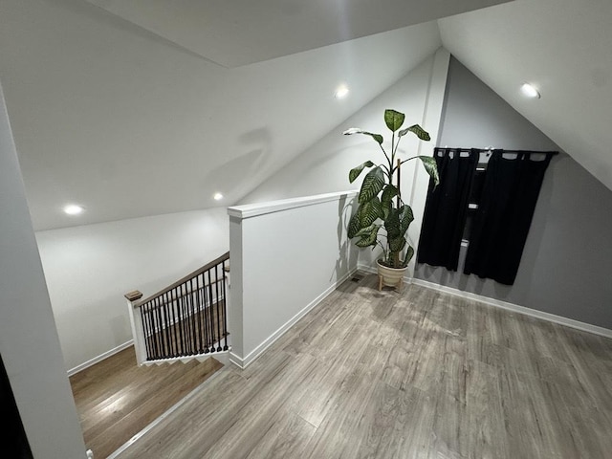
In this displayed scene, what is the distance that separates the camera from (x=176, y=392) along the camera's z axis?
2271 mm

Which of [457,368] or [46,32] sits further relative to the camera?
[457,368]

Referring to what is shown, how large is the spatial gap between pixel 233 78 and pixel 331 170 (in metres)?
2.15

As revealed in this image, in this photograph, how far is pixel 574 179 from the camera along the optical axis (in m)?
2.47

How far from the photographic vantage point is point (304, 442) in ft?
4.57

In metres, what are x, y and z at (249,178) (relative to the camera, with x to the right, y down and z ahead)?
(-0.94, -0.85, 4.05)

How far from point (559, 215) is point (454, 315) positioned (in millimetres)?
1508

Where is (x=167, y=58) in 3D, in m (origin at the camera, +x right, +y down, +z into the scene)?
(-0.86, -1.06, 1.52)

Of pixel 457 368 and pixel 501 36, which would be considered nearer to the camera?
pixel 501 36

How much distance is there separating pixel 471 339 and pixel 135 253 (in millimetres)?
4481

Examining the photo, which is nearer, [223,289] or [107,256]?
[223,289]

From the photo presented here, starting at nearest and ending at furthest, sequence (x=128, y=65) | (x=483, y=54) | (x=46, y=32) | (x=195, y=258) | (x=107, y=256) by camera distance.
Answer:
(x=46, y=32) → (x=128, y=65) → (x=483, y=54) → (x=107, y=256) → (x=195, y=258)

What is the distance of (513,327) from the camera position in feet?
8.44

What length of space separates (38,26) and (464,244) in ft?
12.9

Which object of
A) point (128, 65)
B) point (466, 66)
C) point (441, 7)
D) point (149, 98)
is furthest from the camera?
point (466, 66)

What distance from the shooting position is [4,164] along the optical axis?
580 mm

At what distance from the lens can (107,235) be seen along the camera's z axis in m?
3.41

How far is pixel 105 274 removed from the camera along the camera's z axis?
3.46m

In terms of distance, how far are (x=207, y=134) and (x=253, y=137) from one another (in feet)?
1.97

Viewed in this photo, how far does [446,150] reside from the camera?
118 inches

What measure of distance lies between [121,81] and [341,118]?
2.67m

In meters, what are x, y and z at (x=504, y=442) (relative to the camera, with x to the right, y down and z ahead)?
(1.18, 1.26, 1.45)

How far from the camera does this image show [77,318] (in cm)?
326
